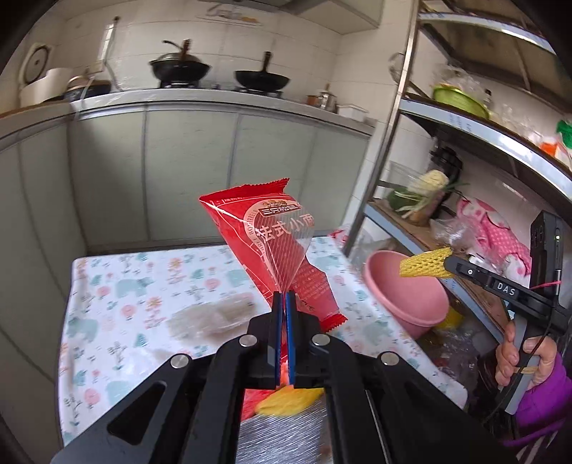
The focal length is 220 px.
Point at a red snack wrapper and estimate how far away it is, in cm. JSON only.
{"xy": [267, 229], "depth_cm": 13.3}
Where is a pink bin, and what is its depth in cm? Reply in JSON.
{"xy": [418, 302], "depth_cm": 48.3}
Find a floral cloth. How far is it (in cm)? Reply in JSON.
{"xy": [116, 339], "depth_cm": 19.7}
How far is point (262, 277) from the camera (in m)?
0.132
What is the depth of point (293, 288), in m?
0.139
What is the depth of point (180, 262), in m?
0.332
